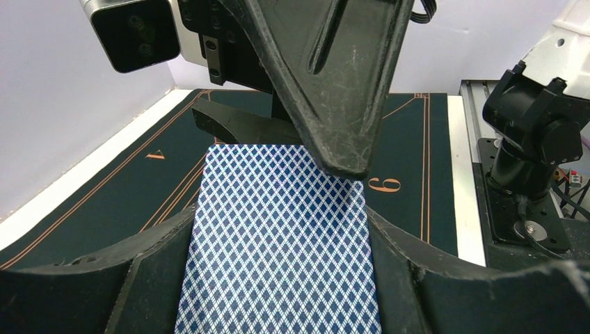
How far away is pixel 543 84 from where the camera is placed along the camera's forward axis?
28.9cm

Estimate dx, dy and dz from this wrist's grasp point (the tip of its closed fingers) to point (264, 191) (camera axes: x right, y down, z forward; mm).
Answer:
(-6, -9, -35)

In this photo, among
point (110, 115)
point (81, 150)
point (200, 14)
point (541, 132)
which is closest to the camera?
point (200, 14)

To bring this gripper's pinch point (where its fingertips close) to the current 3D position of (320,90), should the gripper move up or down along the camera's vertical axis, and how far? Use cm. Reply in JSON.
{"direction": "up", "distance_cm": 4.0}

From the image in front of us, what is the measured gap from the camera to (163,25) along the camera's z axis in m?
0.176

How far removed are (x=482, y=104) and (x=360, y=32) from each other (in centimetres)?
56.3

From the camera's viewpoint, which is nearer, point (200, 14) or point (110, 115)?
point (200, 14)

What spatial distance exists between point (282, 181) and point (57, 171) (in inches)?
25.98

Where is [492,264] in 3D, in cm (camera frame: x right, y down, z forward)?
(21.3, 9.9, 31.8)

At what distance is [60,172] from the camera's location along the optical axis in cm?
59.2

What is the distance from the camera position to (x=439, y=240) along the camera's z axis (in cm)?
34.8

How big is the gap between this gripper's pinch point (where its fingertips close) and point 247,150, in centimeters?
3.8

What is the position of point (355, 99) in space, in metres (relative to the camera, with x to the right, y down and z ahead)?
(0.018, -0.020, 0.086)

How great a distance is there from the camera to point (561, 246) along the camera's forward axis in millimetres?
315

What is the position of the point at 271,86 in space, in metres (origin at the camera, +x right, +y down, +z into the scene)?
(-0.013, -0.052, 0.186)

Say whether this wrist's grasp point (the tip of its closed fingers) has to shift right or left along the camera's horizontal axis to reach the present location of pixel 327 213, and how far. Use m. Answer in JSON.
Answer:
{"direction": "right", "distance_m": 0.018}

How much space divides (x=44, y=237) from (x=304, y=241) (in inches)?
20.13

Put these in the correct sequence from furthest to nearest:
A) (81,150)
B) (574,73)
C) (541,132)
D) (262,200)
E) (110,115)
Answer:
1. (110,115)
2. (81,150)
3. (541,132)
4. (574,73)
5. (262,200)

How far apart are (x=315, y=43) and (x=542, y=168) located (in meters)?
0.368

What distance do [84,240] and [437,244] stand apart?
1.553ft

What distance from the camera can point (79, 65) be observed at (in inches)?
23.82

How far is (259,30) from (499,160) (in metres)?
0.385

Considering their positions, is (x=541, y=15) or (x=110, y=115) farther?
(x=110, y=115)

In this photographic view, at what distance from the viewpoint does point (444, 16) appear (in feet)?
1.775

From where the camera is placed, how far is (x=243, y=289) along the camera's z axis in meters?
0.096

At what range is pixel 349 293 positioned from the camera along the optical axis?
96mm

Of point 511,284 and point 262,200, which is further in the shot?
point 262,200
